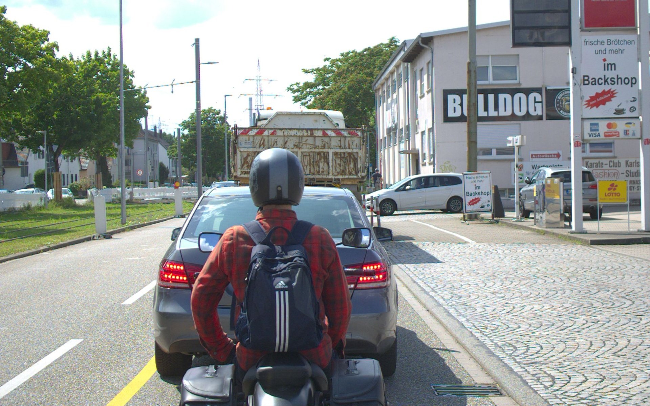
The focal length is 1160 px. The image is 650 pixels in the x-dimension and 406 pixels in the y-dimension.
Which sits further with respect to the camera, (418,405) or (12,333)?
(12,333)

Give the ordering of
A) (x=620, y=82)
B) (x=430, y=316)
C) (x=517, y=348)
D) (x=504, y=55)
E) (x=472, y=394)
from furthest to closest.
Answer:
(x=504, y=55)
(x=620, y=82)
(x=430, y=316)
(x=517, y=348)
(x=472, y=394)

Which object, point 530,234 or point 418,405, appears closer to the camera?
point 418,405

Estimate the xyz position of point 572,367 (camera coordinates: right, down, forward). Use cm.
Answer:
(202, 136, 939)

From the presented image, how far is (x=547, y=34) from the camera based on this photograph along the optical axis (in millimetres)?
25470

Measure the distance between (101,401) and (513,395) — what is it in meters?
2.94

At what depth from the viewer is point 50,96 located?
60548 millimetres

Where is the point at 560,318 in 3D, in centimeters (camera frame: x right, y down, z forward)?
(250, 125, 1219)

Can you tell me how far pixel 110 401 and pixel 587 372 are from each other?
3.64m

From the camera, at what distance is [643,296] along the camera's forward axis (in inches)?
541

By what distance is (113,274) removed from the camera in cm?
1860

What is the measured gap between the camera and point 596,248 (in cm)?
2214

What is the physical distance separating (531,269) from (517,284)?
2.22 meters

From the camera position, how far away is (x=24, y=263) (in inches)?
861

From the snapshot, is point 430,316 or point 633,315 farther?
point 430,316

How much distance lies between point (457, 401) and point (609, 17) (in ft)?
61.8

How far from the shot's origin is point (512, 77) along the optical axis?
49.7m

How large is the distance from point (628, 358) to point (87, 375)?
4.38m

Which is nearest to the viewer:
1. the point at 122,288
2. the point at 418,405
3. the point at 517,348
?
the point at 418,405

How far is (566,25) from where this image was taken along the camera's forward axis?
25437 millimetres

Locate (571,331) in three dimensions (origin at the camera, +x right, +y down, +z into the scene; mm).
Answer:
(2379, 1261, 11102)

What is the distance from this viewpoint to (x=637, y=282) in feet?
51.1

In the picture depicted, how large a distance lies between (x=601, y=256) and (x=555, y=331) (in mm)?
9232
